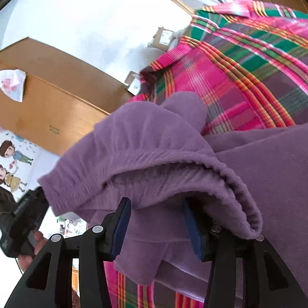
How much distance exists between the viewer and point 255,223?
0.062m

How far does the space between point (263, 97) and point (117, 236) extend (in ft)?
0.624

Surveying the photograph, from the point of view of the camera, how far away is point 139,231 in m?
0.116

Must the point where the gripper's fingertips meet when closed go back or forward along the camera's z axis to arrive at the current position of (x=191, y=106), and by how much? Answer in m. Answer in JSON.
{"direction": "forward", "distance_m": 0.055}

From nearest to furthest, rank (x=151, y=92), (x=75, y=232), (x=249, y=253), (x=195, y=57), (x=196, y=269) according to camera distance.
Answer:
(x=249, y=253) < (x=196, y=269) < (x=195, y=57) < (x=151, y=92) < (x=75, y=232)

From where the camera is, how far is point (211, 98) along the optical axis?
0.632 feet

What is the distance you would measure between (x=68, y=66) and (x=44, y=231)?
1483 millimetres

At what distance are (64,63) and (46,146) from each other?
2.832ft

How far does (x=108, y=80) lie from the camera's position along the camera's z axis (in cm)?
122.8

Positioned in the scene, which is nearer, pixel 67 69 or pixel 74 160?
pixel 74 160

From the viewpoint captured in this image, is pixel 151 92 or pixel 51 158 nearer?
pixel 151 92

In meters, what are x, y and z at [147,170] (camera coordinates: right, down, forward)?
(-0.005, 0.014, 0.120)

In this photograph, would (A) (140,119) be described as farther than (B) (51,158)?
No

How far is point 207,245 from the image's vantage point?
0.060 meters

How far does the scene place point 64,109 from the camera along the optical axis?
92.4 cm

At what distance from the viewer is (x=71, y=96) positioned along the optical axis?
0.858 meters

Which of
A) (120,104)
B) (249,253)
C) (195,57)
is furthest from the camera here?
(120,104)

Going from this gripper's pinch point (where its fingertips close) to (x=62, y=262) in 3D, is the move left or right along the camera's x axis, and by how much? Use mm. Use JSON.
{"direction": "left", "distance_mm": 52}

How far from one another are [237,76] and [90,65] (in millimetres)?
1450

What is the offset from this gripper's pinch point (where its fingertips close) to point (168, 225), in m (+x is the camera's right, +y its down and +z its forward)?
(0.007, 0.014, -0.016)

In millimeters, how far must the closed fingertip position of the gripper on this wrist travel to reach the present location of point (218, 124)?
116

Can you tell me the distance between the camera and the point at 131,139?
141 mm

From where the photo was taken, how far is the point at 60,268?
0.043 meters

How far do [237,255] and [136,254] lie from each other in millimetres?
97

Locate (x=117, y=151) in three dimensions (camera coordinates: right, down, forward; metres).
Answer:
(-0.036, -0.002, 0.146)

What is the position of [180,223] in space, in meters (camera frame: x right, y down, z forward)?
(0.022, 0.056, 0.109)

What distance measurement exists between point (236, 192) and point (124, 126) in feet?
0.395
